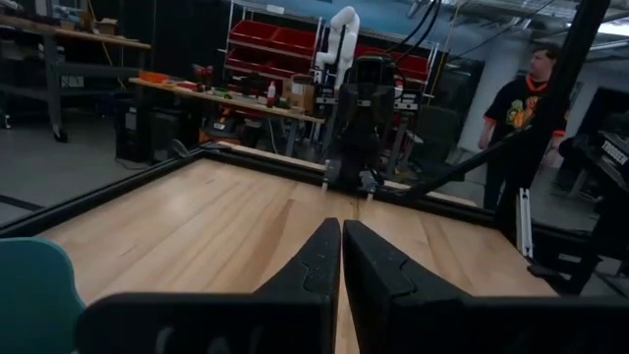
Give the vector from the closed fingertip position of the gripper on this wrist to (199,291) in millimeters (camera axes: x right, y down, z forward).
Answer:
(-139, 103, 237)

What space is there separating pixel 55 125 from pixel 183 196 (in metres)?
3.40

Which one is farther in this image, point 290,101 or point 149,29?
point 149,29

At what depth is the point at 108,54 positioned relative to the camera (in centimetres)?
353.6

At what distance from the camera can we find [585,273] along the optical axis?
706mm

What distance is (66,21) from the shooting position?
326.0 centimetres

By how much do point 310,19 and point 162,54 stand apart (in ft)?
6.00

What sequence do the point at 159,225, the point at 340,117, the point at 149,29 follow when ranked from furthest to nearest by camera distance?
the point at 149,29, the point at 340,117, the point at 159,225

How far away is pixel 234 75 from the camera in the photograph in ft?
12.21

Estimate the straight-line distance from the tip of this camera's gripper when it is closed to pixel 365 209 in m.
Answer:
0.57

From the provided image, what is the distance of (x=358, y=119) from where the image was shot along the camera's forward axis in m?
0.58

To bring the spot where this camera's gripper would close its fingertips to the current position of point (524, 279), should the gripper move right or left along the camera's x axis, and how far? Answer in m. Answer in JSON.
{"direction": "right", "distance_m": 0.337}

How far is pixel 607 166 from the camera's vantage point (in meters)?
0.67

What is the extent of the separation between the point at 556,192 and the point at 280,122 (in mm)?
4458

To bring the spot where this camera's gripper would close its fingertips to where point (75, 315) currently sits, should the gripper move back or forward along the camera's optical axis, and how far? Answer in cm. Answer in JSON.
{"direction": "forward", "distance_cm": 9.5}

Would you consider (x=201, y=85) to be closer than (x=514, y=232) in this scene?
No

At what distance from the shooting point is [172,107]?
9.723 ft

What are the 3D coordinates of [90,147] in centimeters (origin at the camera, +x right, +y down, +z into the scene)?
(-216.6, -30.9, 302.5)

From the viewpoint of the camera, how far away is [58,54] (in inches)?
122.33

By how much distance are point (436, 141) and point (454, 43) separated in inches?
73.87

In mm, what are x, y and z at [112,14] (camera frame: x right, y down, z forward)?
(-2381, -1933, 3671)

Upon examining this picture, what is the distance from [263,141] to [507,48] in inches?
144.84

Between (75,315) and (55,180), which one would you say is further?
(55,180)

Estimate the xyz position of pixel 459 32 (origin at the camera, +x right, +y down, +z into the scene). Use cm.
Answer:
(199.9, -206.1, 442.3)

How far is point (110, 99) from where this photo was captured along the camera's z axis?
134.12 inches

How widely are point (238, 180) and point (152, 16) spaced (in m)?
3.97

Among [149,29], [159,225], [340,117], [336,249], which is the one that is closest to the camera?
[336,249]
